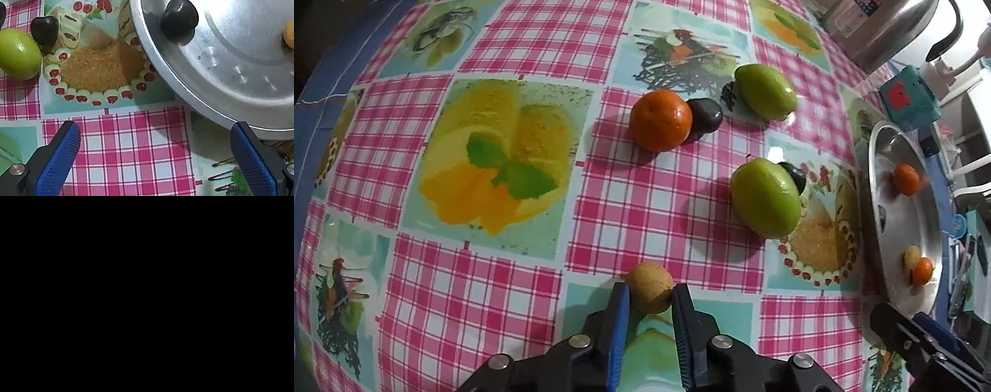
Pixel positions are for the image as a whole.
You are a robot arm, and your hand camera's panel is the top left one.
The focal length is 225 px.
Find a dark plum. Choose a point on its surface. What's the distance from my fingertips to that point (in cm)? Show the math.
Where the fingertips would meet: pixel (155, 126), depth ≈ 12.9 cm
Dark plum: pixel (178, 18), depth ≈ 16.9 cm
Ahead = object depth - fingertip depth = 16.9 - 12.9 = 4.0 cm
Right of the fingertips ≈ 1.8 cm
Down from the fingertips ≈ -7.2 cm
Total distance = √(ahead² + right² + down²) = √(4.0² + 1.8² + (-7.2)²) = 8.4 cm
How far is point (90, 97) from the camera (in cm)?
17.9
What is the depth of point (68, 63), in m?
0.187
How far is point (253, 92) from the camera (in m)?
0.172
